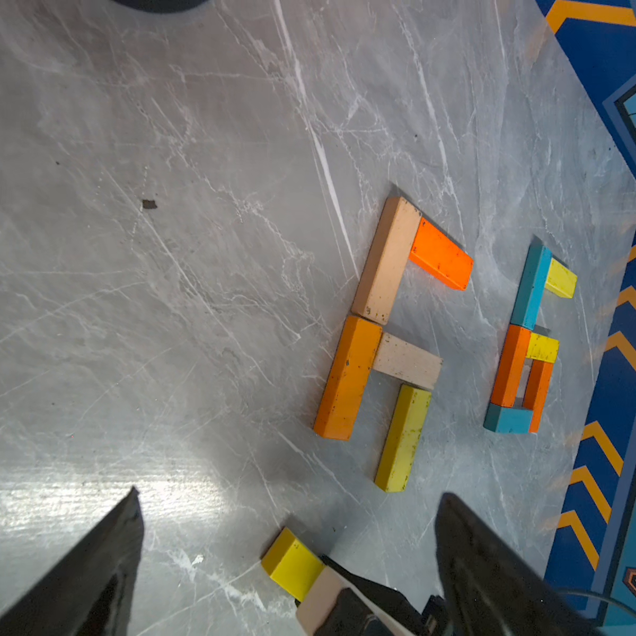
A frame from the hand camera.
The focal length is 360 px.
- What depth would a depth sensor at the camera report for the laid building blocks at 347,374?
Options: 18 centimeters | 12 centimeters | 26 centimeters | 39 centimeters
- 26 centimeters
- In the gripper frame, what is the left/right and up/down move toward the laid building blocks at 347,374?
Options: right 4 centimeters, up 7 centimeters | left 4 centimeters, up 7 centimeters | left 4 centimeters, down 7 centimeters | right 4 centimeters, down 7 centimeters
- right 4 centimeters, down 7 centimeters
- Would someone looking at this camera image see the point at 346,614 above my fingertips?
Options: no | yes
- no
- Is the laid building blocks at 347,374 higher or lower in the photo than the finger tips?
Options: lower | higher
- higher
